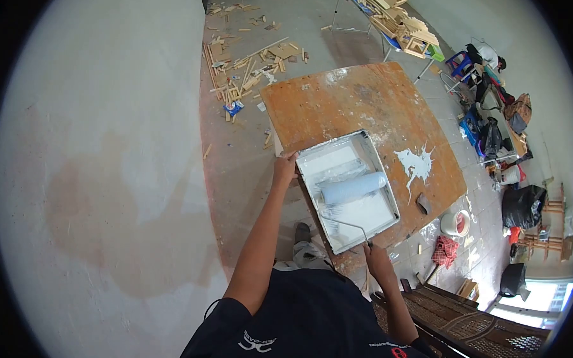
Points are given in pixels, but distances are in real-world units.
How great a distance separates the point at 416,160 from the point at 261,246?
0.71 meters

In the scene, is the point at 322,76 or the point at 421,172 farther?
the point at 322,76

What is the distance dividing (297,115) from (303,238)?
0.93 m

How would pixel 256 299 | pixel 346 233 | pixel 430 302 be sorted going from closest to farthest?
pixel 256 299 → pixel 346 233 → pixel 430 302

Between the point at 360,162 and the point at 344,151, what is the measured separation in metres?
0.07

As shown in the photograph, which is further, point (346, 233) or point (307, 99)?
point (307, 99)

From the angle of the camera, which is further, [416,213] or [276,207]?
[416,213]

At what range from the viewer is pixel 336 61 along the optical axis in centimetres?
168.9

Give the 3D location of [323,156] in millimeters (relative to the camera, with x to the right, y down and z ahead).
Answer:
(130, -79, 685)

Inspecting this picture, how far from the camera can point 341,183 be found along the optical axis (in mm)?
618

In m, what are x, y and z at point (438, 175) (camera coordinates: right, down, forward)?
(0.683, -0.017, 0.681)

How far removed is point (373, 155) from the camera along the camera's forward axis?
2.089 ft

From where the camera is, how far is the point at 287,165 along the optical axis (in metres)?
0.54

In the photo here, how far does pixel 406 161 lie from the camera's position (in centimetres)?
69.0

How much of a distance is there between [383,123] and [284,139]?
429mm

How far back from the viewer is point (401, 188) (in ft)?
2.20

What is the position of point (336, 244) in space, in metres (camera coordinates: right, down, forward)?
(0.165, 0.217, 0.602)

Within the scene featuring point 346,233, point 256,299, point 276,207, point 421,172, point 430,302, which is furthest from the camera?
point 430,302

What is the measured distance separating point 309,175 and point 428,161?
55.2cm

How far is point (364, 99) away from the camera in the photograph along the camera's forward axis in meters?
0.75

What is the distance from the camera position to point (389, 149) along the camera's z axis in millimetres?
701

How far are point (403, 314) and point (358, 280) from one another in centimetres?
104.9

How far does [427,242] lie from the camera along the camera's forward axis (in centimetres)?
137.0
